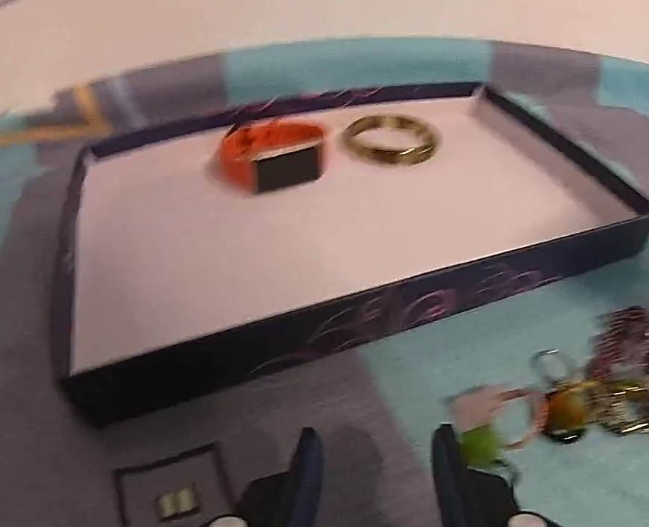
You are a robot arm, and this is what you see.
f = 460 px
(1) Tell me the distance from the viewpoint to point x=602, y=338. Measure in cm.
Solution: The camera sees point x=602, y=338 at a depth of 18 centimeters.
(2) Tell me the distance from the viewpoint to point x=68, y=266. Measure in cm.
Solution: The camera sees point x=68, y=266 at a depth of 18 centimeters.
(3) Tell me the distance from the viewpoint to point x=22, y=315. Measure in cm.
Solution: The camera sees point x=22, y=315 at a depth of 19 centimeters.
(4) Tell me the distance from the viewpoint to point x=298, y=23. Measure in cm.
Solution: The camera sees point x=298, y=23 at a depth of 36 centimeters.
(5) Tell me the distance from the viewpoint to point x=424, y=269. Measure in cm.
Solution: The camera sees point x=424, y=269 at a depth of 21 centimeters.
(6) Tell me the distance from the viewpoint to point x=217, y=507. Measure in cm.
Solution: The camera sees point x=217, y=507 at a depth of 13 centimeters.
